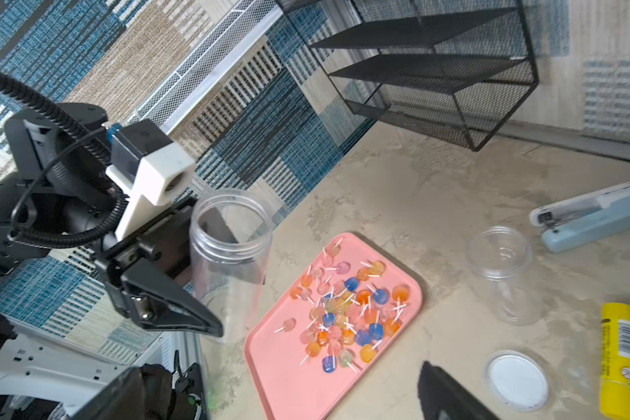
- left/right distance from the fingertips to the candies at (349, 315)
Measure in millimetres. Reply in plain English.
- Estimate: 106 mm to the right.
- How far forward is the candies at (349, 315), measured from the fingertips along where the gripper points? Measure in millimetres. Reply in plain English.
- 299 mm forward.
